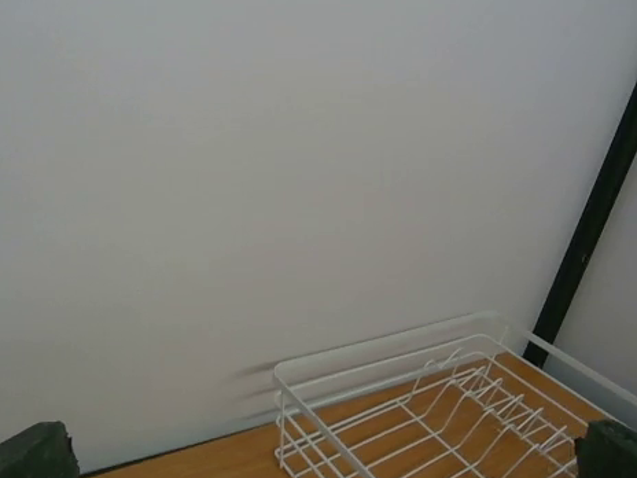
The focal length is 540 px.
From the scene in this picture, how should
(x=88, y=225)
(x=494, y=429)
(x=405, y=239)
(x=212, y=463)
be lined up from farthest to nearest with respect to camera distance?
(x=494, y=429) → (x=405, y=239) → (x=212, y=463) → (x=88, y=225)

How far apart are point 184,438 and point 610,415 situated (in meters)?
0.693

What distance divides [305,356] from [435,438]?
0.673 ft

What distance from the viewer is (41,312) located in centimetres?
44.7

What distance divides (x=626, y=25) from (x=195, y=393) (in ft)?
2.352

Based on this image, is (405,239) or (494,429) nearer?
(405,239)

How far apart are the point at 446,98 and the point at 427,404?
1.365 feet

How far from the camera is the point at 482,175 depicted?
686 millimetres

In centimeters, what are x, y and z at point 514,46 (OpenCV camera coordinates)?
(22.2, -21.8, 61.5)

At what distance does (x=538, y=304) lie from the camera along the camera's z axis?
36.20 inches

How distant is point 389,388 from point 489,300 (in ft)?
0.691

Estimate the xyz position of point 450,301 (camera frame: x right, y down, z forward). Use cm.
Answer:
(19.0, 9.0, 77.0)

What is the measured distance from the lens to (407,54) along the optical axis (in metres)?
0.539

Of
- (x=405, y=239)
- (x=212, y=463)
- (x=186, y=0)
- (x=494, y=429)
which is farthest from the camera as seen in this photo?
(x=494, y=429)

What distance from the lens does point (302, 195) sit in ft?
1.781

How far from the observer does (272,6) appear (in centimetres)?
44.2

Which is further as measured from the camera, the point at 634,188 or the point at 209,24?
the point at 634,188

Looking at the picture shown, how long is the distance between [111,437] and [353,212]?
0.347m

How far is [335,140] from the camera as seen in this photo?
53.7 cm

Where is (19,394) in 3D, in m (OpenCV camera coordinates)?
(-0.266, 0.139, 0.467)

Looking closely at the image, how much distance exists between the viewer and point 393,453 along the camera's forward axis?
2.097ft

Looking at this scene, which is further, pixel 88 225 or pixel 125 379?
pixel 125 379

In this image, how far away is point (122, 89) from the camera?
40.9cm
